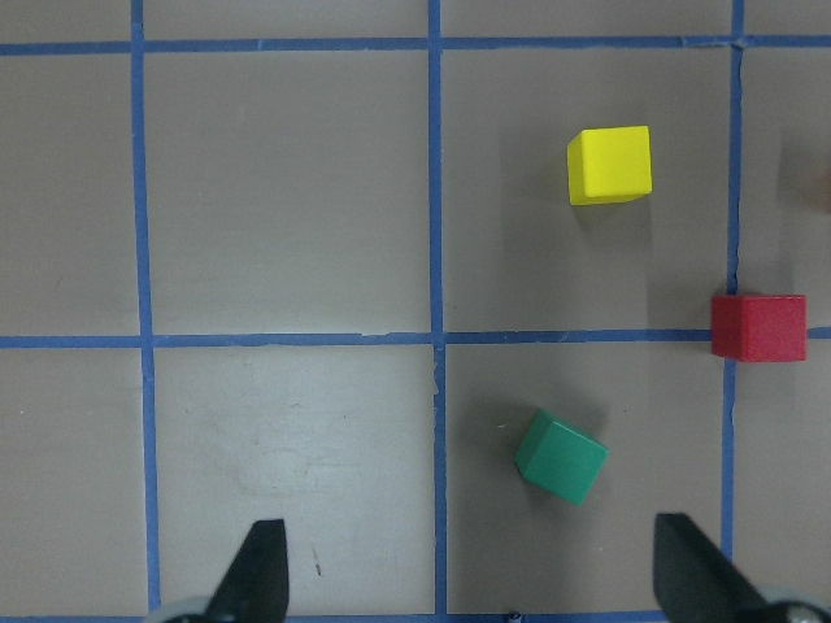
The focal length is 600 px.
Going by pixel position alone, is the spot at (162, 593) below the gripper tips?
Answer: Yes.
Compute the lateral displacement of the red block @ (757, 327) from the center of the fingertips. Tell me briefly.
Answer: 23.3 centimetres right, approximately.
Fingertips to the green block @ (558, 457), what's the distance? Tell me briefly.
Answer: Approximately 30.1 centimetres.
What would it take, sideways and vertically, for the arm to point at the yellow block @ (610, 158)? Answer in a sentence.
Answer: Move the gripper 12.4 centimetres right and 13.7 centimetres up.
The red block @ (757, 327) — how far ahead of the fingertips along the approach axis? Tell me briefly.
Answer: Around 28.5 centimetres forward.
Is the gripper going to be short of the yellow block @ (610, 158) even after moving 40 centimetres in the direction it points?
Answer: No.
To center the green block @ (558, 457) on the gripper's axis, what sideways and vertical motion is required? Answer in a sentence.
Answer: Aligning the claw with the green block @ (558, 457) in gripper coordinates takes 8.8 centimetres right and 8.0 centimetres down.
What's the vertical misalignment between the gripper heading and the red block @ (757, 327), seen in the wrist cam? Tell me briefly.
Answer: A correction of 1.5 centimetres up.
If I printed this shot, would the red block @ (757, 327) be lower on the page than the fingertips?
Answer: No.
